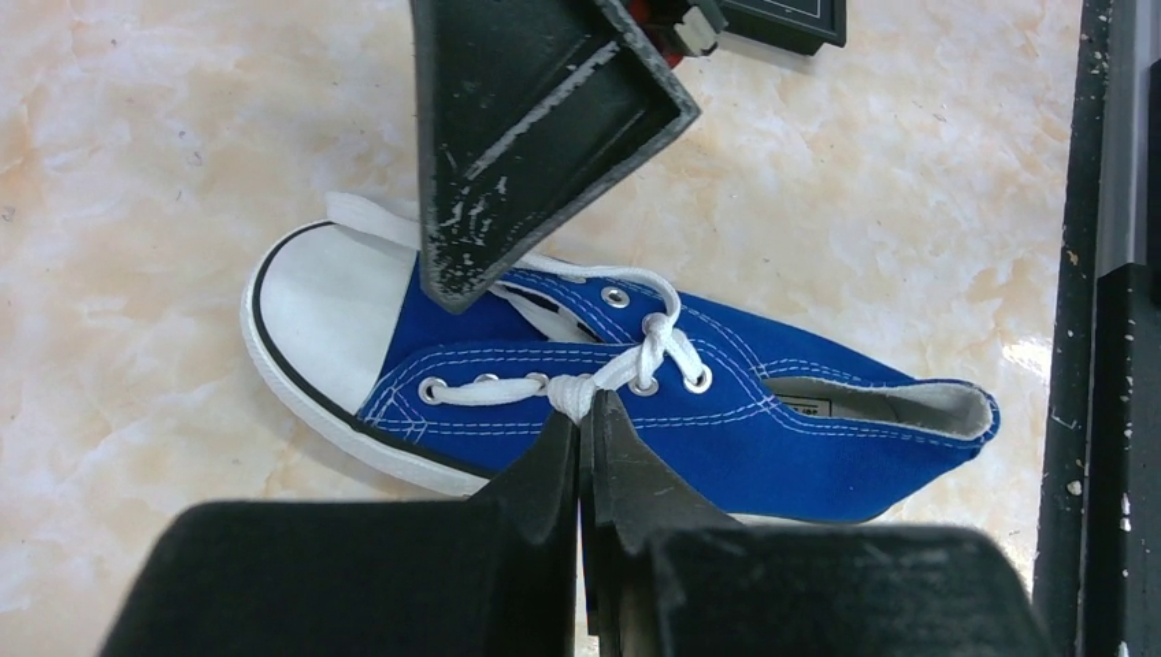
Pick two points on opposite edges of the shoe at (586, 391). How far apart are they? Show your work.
True size ≈ 23.9 cm
Opposite edges: (244, 301), (928, 482)
Size in the image = √((928 - 244)² + (482 - 301)²) = 708 px
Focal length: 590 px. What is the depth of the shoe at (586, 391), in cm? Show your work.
Distance = focal length × true size / size in the image = 590 × 23.9 / 708 = 19.9 cm
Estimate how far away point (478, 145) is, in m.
0.14
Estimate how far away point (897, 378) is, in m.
0.21
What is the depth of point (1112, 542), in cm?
26.9
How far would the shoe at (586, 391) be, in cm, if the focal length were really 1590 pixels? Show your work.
Distance = focal length × true size / size in the image = 1590 × 23.9 / 708 = 53.7 cm
